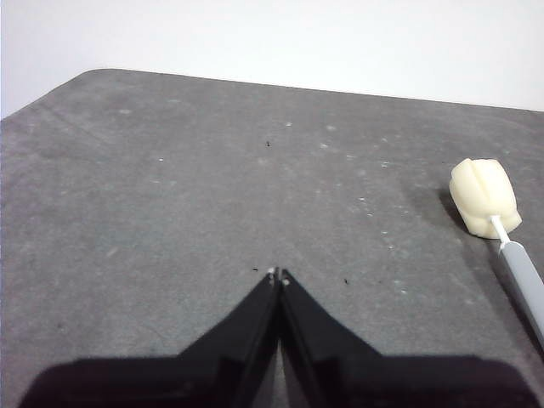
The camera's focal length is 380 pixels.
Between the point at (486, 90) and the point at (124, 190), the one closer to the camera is the point at (124, 190).
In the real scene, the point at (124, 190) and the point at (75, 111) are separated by 23.3 centimeters, point to point.
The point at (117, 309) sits 25.8 centimeters from the camera.
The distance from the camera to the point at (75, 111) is 53.5 centimeters.
